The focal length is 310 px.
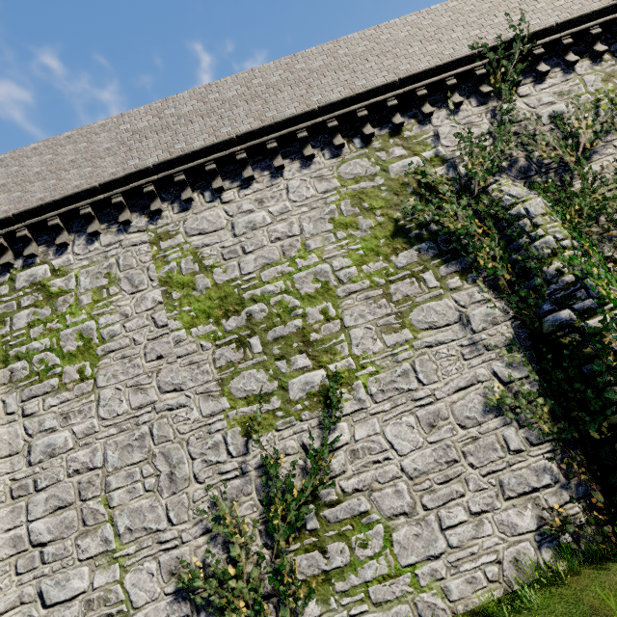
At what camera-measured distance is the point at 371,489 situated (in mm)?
7098

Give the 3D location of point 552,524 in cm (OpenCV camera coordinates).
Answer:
(515, 456, 650)

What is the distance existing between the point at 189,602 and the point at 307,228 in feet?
30.9

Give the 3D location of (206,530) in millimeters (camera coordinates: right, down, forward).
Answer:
(-2341, 5115, 7102)

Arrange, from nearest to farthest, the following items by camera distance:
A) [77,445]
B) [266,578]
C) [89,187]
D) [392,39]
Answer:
[266,578] < [77,445] < [89,187] < [392,39]

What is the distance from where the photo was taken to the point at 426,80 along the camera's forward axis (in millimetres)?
9711

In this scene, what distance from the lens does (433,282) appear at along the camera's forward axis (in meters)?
8.33

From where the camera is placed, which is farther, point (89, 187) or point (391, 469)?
point (89, 187)

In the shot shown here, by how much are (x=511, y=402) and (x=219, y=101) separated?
474 inches

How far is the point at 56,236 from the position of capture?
30.9 ft

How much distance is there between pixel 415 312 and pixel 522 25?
1025cm

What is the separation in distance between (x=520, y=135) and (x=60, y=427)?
50.6 ft

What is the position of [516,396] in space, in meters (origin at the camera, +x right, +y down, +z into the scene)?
(4.89, 2.07, 7.25)

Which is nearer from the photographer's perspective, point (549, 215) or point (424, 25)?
point (549, 215)

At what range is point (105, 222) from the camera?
31.5 feet

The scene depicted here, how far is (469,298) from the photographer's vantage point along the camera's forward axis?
26.7 feet

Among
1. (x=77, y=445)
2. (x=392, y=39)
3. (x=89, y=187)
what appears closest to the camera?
(x=77, y=445)

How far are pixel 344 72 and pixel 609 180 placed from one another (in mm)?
8474

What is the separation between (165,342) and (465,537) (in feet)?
28.0

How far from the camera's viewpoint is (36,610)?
691cm

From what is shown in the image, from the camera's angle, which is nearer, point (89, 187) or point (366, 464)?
point (366, 464)

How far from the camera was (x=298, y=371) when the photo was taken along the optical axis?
7941mm

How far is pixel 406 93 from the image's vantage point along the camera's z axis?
9.72m
